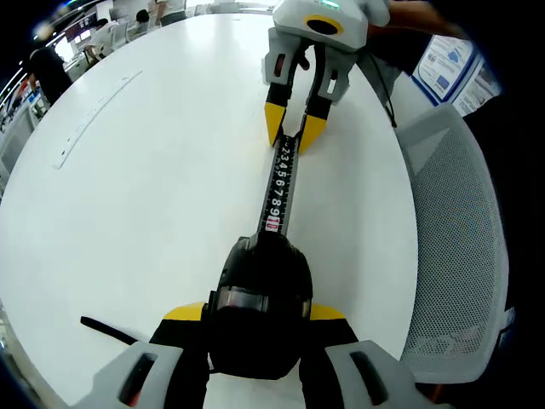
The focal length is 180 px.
Which is further into the scene, the surface at column 122, row 278 or the surface at column 379, row 147?
[A] the surface at column 122, row 278 [B] the surface at column 379, row 147

B

What is the depth value of the surface at column 269, row 120?
[A] 112 mm [B] 173 mm

B

How far is it from the surface at column 171, row 161 over to the surface at column 379, row 147?
[A] 1216 mm [B] 137 mm [C] 284 mm [D] 587 mm

C

If I'm looking through this camera, how far away is the surface at column 409, row 276?
[A] 65 mm [B] 156 mm [C] 101 mm

B

i need the depth for the surface at column 147, row 291
[A] 68 mm [B] 136 mm [C] 539 mm [D] 271 mm

B

Please report the distance between the lens and the surface at column 171, row 161.
[A] 637 mm [B] 340 mm [C] 182 mm

C

Checking: how far is the surface at column 269, row 120 from the surface at column 122, row 278?
[A] 228 mm [B] 116 mm [C] 449 mm [D] 884 mm

A

